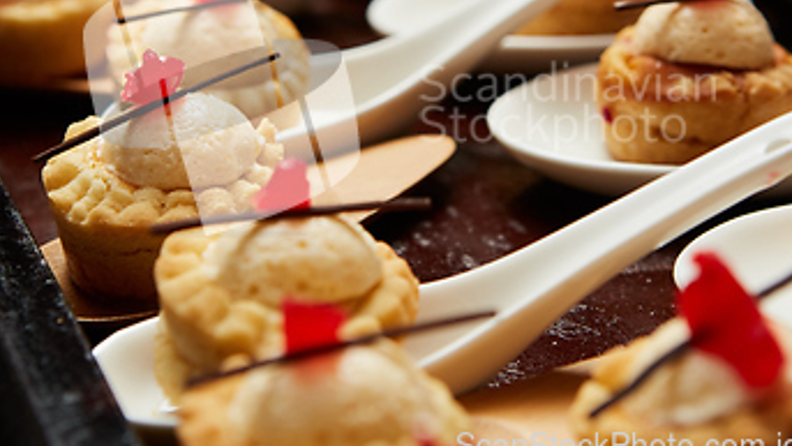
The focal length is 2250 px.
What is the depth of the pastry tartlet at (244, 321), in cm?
41.3
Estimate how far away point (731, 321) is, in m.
0.38
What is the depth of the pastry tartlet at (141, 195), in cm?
45.1
